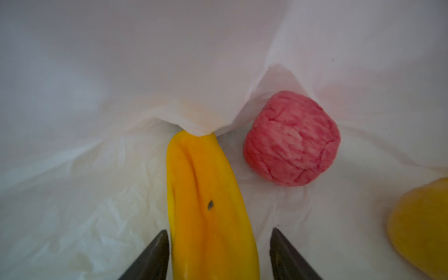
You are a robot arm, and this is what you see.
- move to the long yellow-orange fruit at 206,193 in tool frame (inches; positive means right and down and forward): (-0.4, -0.7, 0.6)
